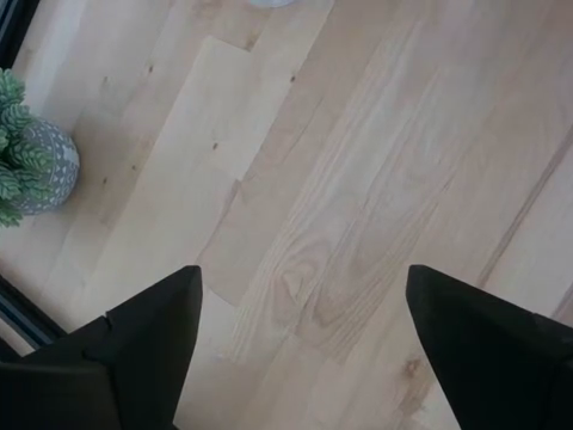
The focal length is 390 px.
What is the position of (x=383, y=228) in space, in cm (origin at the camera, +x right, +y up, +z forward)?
(7.1, -1.0, 28.5)

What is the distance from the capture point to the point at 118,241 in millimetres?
353

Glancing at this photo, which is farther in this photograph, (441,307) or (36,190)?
(36,190)

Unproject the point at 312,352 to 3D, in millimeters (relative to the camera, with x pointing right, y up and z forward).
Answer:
(19, -106, 295)

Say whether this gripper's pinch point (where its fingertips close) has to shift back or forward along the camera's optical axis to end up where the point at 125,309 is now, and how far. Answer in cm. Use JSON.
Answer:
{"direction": "back", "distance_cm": 3.4}

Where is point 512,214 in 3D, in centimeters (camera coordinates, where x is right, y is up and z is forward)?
(15.0, 0.0, 26.1)

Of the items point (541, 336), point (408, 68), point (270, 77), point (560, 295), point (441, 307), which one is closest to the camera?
point (541, 336)

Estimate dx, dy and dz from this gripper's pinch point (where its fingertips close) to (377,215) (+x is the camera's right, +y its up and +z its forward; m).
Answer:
(0.061, 0.020, 0.177)

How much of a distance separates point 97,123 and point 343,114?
23.7cm

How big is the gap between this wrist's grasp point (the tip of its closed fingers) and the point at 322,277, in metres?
0.19

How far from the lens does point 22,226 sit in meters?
0.39

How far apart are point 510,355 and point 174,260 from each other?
299 millimetres

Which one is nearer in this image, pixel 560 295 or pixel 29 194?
pixel 560 295

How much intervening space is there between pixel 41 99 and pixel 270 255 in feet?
0.97

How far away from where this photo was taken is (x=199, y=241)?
328mm

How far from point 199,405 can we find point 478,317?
302 mm

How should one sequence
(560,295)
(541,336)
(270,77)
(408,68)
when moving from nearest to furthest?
(541,336)
(560,295)
(408,68)
(270,77)

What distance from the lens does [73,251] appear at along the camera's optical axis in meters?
0.37

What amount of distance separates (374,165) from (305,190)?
2.18 inches

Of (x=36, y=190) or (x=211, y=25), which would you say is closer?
(x=36, y=190)

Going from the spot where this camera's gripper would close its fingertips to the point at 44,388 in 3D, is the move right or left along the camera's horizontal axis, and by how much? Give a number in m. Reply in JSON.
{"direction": "left", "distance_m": 0.034}

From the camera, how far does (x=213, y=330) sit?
320 millimetres

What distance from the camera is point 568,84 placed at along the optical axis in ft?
0.84

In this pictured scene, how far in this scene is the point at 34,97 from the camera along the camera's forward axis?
39.2cm

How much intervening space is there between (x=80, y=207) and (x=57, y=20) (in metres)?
0.20

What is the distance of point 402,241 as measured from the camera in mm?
281

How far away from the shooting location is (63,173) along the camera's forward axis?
338 mm
